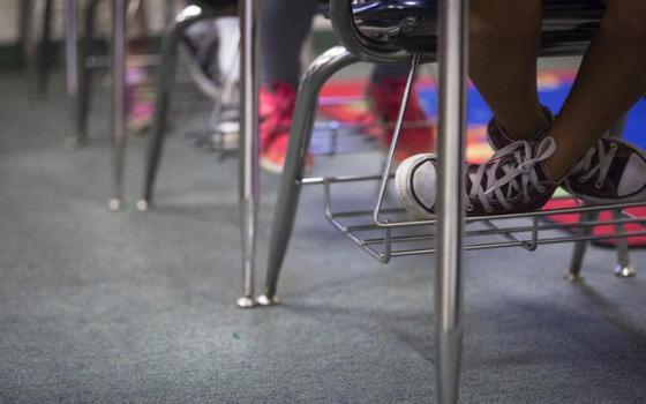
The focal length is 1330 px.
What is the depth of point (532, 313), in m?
1.941
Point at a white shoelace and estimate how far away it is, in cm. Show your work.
Position in the image: (511, 174)
Endpoints: (466, 207), (554, 141)
Apparent span = √((554 - 466)² + (207 - 141)²) = 110 px
Physical span ≈ 13.2 cm
Distance from the camera = focal length × physical span / apparent span = 1330 × 13.2 / 110 = 159.6 cm
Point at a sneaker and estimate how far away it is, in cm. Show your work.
Position in the image: (483, 181)
Endpoints: (397, 191), (549, 174)
Apparent span = √((549 - 397)² + (191 - 174)²) = 153 px
Physical span ≈ 18.5 cm
Distance from the camera = focal length × physical span / apparent span = 1330 × 18.5 / 153 = 160.8 cm
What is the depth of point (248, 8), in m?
1.889
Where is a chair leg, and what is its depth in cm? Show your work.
Position in the image: (297, 159)
Endpoints: (262, 303), (331, 49)
Apparent span = √((331 - 262)² + (303 - 49)²) = 263 px
Physical span ≈ 37.4 cm
Distance from the camera = focal length × physical span / apparent span = 1330 × 37.4 / 263 = 189.1 cm
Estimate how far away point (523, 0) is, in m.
1.545
